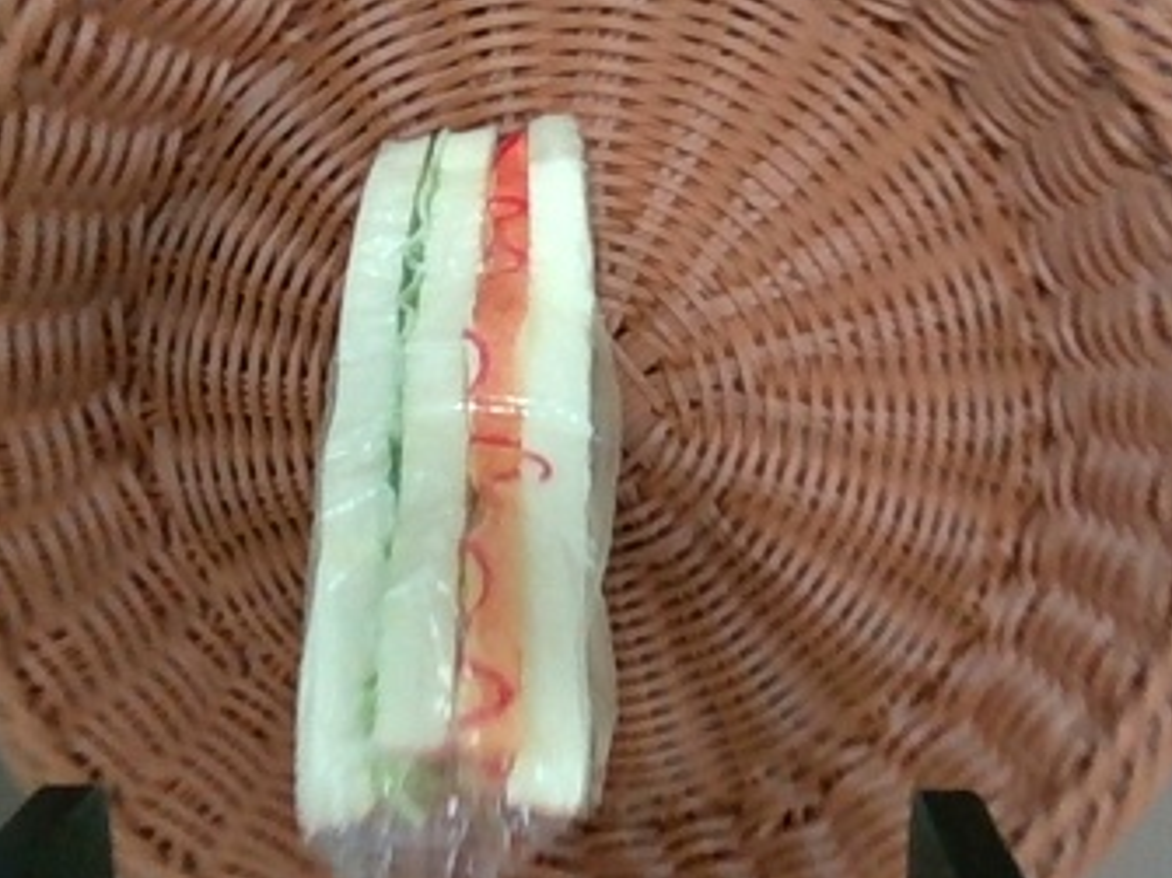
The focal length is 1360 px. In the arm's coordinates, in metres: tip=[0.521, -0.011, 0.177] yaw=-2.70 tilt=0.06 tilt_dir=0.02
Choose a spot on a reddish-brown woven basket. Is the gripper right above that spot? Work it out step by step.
Reddish-brown woven basket: pixel (963, 145)
Spot straight below the gripper: (571, 625)
Offset right in the image ≈ 0.082 m
Offset up in the image ≈ 0.083 m
Image right, in the arm's axes = (cos(yaw), sin(yaw)) = (cos(-2.70), sin(-2.70)) = (-0.904, -0.427)
Image up, in the arm's axes = (-sin(yaw), cos(yaw)) = (0.427, -0.904)
Move = offset right × image right + offset up × image up = 0.082 × (-0.904, -0.427) + 0.083 × (0.427, -0.904) = (-0.039, -0.110) m
Target = tip + move = (0.521, -0.011) + (-0.039, -0.110) = (0.482, -0.121) m
Length of the move = √((-0.039)² + (-0.110)²) = 0.117 m
Lined up (within 0.02 m)? 0.117 ≥ 0.02, so no
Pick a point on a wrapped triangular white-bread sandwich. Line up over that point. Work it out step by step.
Wrapped triangular white-bread sandwich: pixel (463, 505)
Spot straight below the gripper: (571, 625)
Offset right in the image ≈ -0.020 m
Offset up in the image ≈ 0.018 m
Image right, in the arm's axes = (cos(yaw), sin(yaw)) = (cos(-2.70), sin(-2.70)) = (-0.904, -0.427)
Image up, in the arm's axes = (-sin(yaw), cos(yaw)) = (0.427, -0.904)
Move = offset right × image right + offset up × image up = -0.020 × (-0.904, -0.427) + 0.018 × (0.427, -0.904) = (0.026, -0.008) m
Target = tip + move = (0.521, -0.011) + (0.026, -0.008) = (0.547, -0.019) m
Length of the move = √(0.026² + (-0.008)²) = 0.027 m
Lined up to begin with (within 0.02 m)? 0.027 ≥ 0.02, so no
